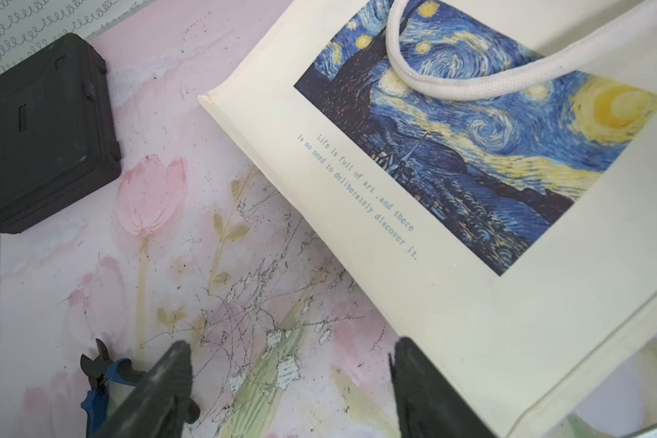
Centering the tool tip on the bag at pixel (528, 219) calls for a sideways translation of 5 inches right.
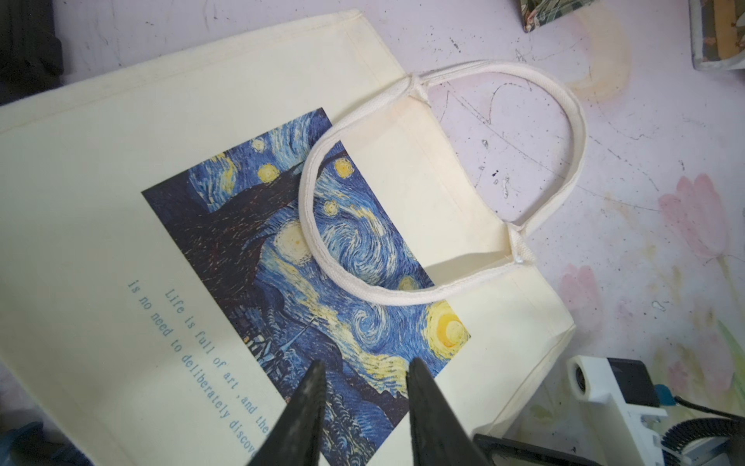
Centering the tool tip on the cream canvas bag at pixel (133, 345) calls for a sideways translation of 5 inches left.
